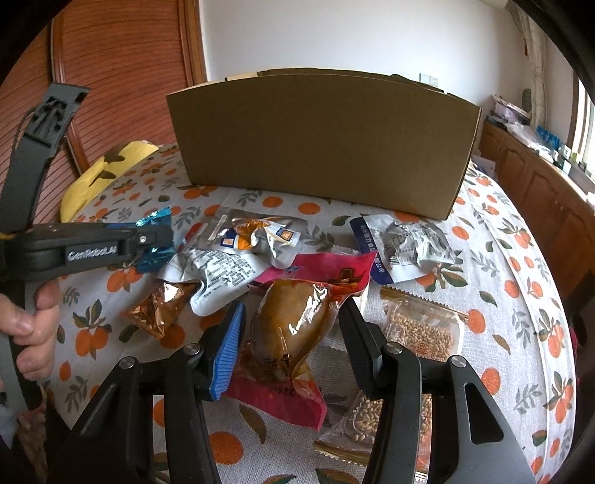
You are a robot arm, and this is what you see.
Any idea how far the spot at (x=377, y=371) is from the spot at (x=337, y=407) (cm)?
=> 5.0 cm
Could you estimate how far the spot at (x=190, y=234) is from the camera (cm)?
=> 18.8 cm
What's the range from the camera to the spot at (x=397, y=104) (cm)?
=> 13.6 cm
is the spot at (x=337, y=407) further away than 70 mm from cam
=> Yes
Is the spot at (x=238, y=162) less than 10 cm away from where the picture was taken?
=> No
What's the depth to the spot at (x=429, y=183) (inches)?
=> 6.8 in
